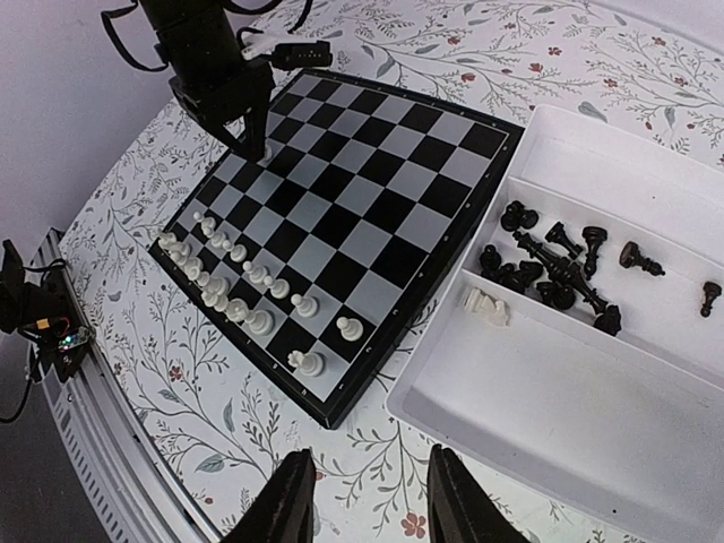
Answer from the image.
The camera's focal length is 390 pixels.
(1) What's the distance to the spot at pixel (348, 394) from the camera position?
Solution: Its depth is about 0.252 m.
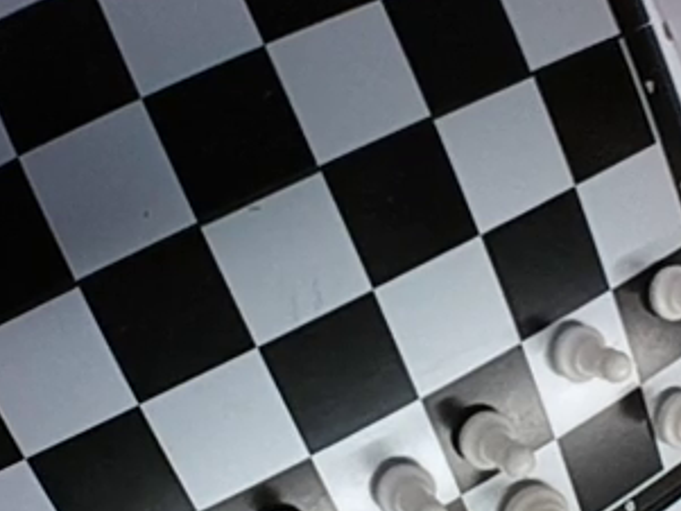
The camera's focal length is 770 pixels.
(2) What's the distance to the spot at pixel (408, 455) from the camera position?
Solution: Its depth is about 0.195 m.
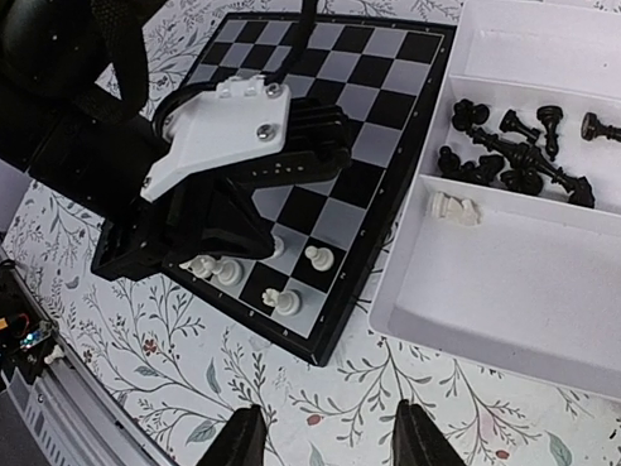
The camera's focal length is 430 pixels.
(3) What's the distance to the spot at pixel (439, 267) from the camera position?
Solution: Its depth is about 0.271 m.
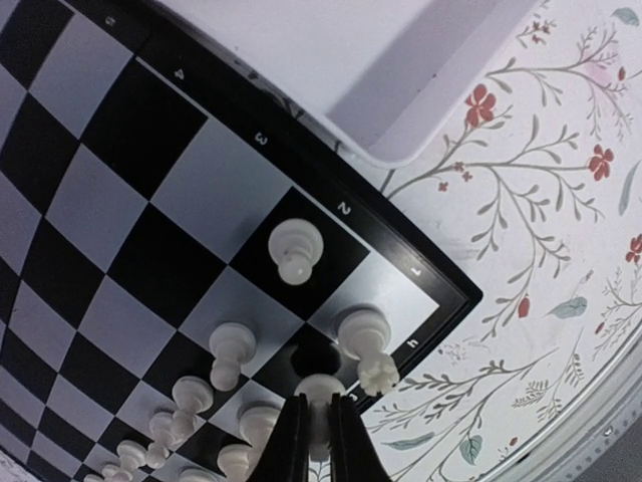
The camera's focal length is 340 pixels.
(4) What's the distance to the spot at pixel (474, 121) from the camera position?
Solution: Its depth is about 0.111 m.
